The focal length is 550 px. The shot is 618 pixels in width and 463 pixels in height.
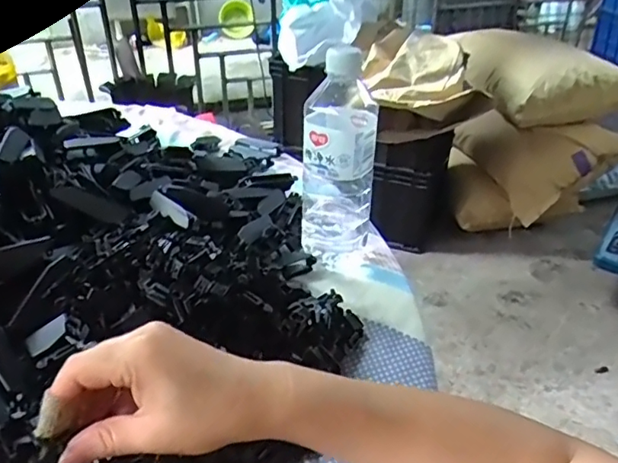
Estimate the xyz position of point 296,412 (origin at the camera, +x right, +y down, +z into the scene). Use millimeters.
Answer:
(-7, 97, 297)

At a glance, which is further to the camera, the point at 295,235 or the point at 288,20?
the point at 288,20

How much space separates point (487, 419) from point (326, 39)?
1.670 meters

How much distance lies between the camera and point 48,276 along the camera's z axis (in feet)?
1.380

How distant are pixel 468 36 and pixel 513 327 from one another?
3.840 feet

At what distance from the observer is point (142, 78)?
2699 millimetres

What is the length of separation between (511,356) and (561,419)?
240 mm

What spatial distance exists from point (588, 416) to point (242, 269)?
4.275ft

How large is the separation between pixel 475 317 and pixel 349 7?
1094 mm

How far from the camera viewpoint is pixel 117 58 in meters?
2.686

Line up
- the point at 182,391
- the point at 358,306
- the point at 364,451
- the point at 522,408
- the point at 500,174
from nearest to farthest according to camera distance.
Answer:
the point at 182,391, the point at 364,451, the point at 358,306, the point at 522,408, the point at 500,174

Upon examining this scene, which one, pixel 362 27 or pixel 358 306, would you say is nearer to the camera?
pixel 358 306

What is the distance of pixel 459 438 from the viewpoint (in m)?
0.338

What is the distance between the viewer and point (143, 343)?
0.284 metres

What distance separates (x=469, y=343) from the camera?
167.2 centimetres

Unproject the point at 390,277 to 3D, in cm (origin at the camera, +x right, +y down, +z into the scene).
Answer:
(8.2, 4.6, 55.5)

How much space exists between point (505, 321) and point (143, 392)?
1.643m

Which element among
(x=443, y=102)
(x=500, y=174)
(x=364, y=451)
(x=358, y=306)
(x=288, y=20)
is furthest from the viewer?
(x=500, y=174)

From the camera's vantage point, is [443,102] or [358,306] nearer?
[358,306]

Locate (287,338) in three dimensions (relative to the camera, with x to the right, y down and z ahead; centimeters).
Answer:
(-1.6, 8.2, 42.3)

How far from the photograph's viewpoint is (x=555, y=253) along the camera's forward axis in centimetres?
211.1

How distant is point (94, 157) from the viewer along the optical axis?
60.0cm

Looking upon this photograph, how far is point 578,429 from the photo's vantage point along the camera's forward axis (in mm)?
1393
